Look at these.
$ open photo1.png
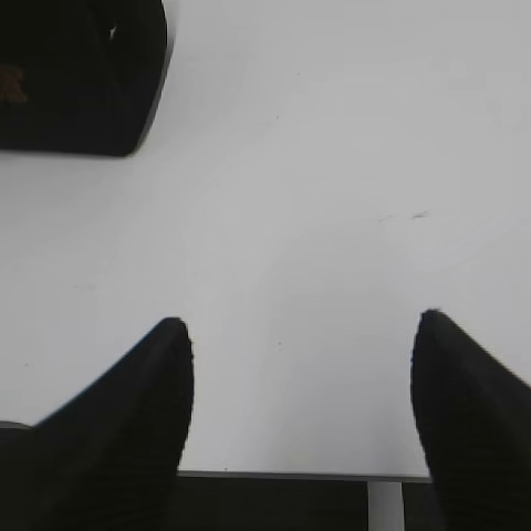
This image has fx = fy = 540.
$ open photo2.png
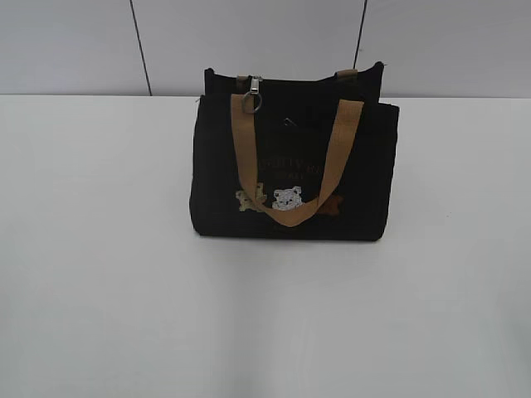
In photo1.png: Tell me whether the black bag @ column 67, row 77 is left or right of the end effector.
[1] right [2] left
[2] left
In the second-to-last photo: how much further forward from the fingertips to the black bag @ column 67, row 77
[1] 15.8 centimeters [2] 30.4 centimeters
[2] 30.4 centimeters
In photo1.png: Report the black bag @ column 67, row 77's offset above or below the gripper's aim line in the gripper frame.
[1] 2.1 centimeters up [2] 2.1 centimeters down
[1] 2.1 centimeters up
